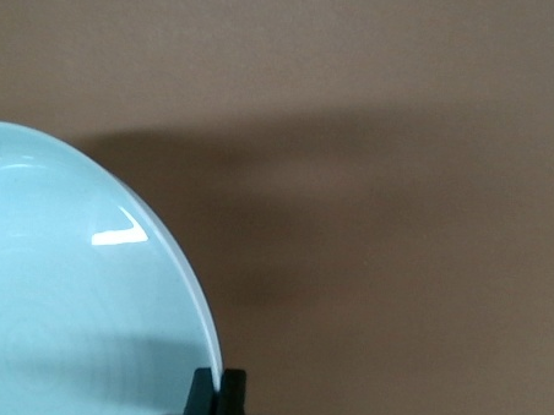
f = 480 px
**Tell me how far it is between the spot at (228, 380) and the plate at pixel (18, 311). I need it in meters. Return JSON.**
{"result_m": 0.108}

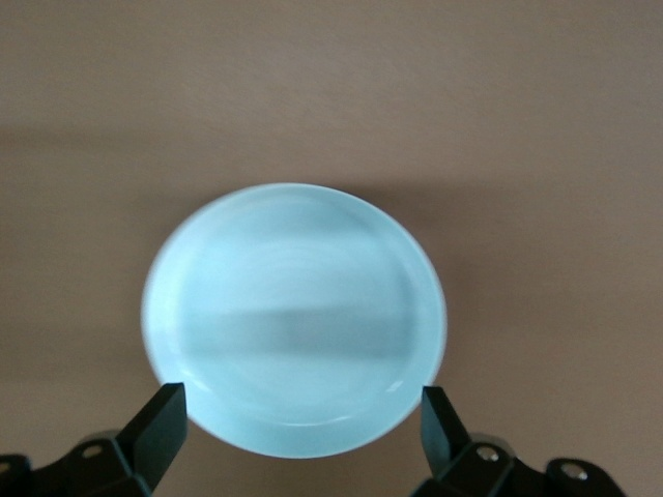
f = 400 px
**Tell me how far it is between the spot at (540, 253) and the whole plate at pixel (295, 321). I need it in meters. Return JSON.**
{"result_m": 0.162}

